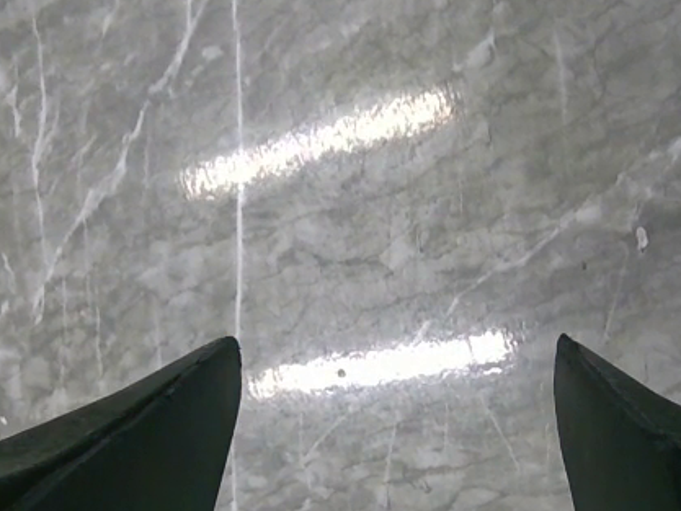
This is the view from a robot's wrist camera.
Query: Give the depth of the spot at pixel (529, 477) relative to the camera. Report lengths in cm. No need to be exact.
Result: 24cm.
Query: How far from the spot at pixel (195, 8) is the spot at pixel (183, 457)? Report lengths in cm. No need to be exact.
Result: 19cm.
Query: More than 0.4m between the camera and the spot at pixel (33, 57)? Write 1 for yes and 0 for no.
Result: 0
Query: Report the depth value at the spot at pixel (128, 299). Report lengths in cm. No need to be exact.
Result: 30cm.
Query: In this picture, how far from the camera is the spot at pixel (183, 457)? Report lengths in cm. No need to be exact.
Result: 12cm.
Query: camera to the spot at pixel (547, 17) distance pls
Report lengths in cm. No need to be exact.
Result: 21cm.
